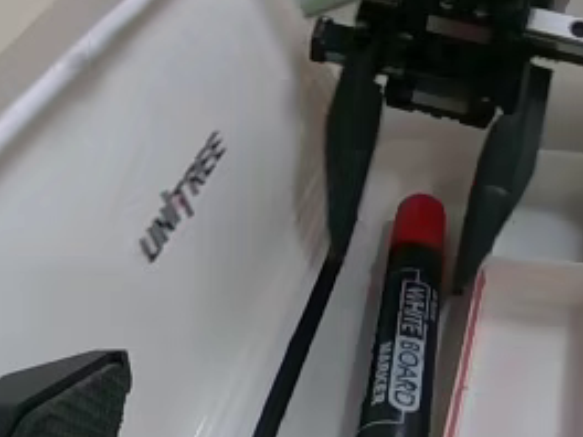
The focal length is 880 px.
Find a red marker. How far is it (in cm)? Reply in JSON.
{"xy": [394, 435], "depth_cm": 21.8}
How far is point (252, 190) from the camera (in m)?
0.259
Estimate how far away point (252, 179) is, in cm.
25.9
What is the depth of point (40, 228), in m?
0.178
